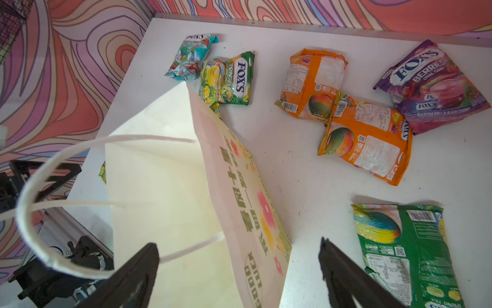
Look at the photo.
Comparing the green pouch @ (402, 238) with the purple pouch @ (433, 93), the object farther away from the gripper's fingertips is the purple pouch.
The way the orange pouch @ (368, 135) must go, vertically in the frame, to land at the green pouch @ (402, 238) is down.
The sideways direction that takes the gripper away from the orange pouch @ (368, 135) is left.
